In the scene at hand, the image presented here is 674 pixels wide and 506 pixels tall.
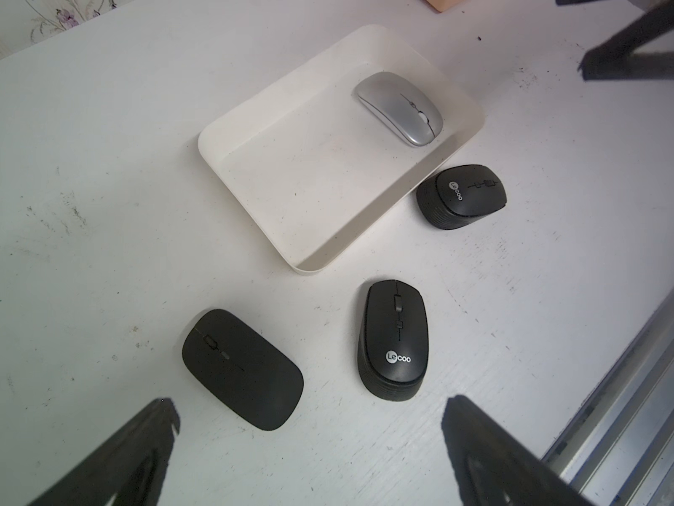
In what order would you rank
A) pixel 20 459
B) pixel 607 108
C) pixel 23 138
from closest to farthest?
1. pixel 20 459
2. pixel 23 138
3. pixel 607 108

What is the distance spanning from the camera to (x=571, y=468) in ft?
0.87

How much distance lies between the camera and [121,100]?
0.33 m

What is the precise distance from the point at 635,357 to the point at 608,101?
1.021 feet

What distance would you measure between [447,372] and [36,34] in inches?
25.46

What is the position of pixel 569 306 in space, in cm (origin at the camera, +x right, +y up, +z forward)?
(23.5, -5.1, 31.2)

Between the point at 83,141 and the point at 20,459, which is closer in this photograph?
the point at 20,459

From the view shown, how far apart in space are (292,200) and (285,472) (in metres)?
0.24

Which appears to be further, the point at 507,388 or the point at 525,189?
the point at 525,189

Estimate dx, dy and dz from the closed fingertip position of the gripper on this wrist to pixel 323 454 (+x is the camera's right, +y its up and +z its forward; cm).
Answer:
(-0.4, -11.1, 14.7)

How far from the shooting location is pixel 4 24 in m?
0.32

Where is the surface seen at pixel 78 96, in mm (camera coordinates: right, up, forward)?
(-323, 182, 322)

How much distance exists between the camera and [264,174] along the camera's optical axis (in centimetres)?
31.4

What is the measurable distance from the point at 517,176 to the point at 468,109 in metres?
0.09

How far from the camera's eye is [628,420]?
28.4cm

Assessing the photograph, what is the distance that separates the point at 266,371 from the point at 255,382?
0.039ft

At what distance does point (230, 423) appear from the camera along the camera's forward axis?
240 millimetres

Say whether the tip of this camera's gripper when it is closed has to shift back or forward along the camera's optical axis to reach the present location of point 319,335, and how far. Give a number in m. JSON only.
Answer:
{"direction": "forward", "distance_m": 0.175}

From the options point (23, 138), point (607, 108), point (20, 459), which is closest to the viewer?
point (20, 459)

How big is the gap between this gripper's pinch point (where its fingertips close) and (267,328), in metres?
0.18

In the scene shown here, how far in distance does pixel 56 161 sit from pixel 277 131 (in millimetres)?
254

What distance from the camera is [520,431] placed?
0.27 meters

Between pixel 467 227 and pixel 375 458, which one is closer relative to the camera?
pixel 375 458

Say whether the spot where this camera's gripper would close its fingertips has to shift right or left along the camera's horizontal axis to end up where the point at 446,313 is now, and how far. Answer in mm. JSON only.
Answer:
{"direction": "right", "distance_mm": 115}

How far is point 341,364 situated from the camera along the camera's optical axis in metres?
0.27

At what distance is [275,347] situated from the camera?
0.825 ft

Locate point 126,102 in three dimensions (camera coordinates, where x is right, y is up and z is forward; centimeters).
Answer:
(-26.4, 17.6, 32.7)
